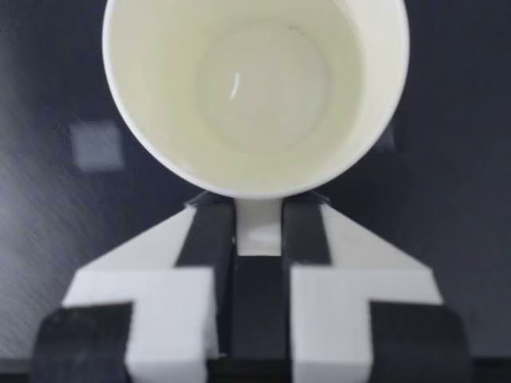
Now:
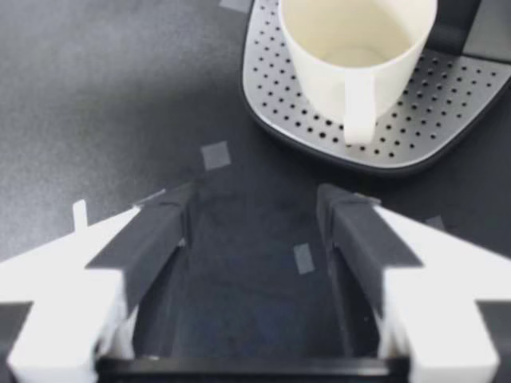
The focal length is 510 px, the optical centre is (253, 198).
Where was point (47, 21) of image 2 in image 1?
out of view
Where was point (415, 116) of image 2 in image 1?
out of view
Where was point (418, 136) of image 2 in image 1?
out of view
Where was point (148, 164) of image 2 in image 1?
out of view
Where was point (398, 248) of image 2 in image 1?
on the gripper
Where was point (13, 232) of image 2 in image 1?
out of view
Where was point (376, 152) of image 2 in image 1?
out of view
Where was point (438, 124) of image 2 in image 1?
out of view
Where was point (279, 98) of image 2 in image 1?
out of view
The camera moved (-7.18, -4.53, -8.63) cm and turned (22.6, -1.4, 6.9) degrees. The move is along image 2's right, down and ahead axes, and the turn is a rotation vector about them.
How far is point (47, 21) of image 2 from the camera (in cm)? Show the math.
In image 1: out of view, so can't triangulate
Depth ~ 43.9 cm
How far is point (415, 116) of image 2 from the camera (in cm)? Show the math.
In image 1: out of view, so can't triangulate
Depth ~ 32.9 cm
